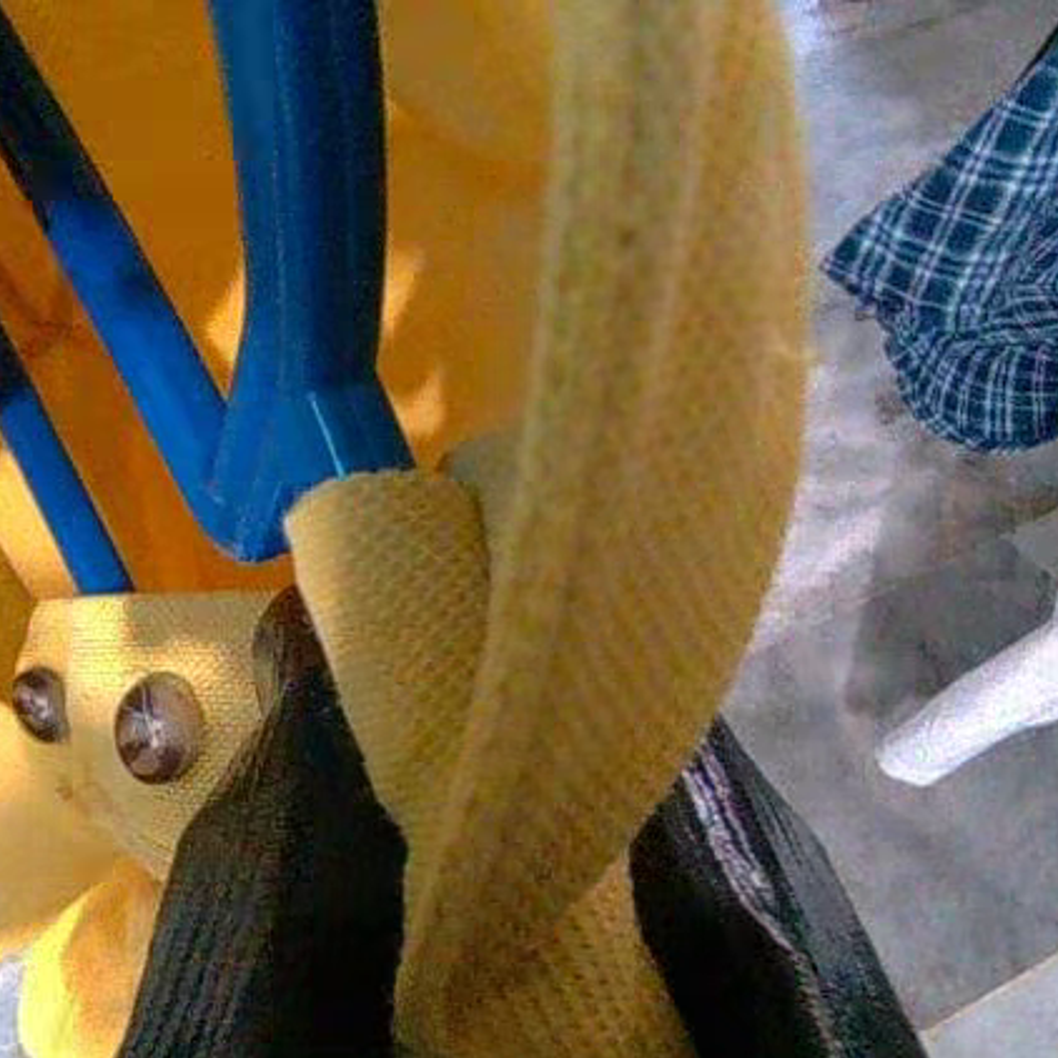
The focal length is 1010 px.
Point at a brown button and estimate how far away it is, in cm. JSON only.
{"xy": [156, 720], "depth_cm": 9.8}
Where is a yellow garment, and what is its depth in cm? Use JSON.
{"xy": [535, 645], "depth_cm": 6.5}
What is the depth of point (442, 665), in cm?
6.4
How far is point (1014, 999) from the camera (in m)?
0.775
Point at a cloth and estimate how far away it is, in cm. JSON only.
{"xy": [1036, 289], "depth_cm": 48.3}
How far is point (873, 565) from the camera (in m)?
0.899
